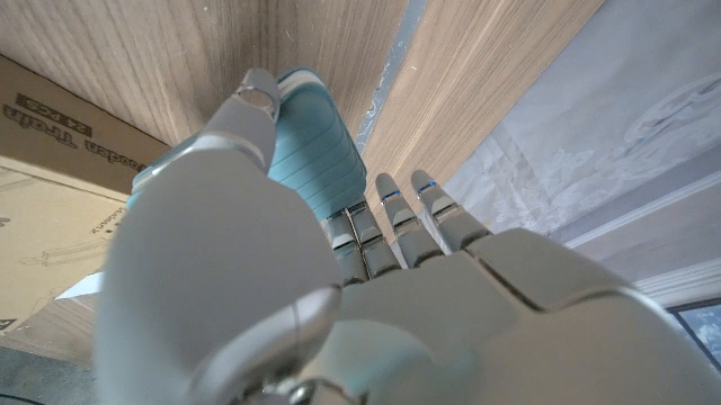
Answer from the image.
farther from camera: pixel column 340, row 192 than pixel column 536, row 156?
No

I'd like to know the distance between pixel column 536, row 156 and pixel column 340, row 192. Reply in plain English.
Around 37.5 cm, point to point.

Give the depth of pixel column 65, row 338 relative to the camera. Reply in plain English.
It's 40.9 cm away.

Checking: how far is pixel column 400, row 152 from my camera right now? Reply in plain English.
About 37.9 cm from the camera.

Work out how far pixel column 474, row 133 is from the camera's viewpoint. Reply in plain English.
42.4 cm or so.

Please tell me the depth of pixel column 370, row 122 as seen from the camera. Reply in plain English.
That's 29.8 cm.

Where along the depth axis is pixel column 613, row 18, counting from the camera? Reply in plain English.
29.6 cm.

